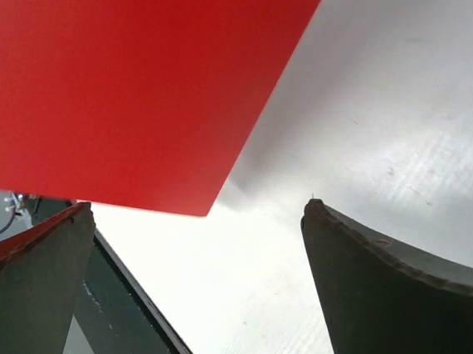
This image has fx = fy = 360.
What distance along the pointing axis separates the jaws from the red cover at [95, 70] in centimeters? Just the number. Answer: 6.8
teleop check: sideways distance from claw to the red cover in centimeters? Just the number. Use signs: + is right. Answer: -4.9
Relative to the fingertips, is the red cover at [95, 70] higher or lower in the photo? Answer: higher
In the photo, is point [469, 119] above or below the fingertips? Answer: above
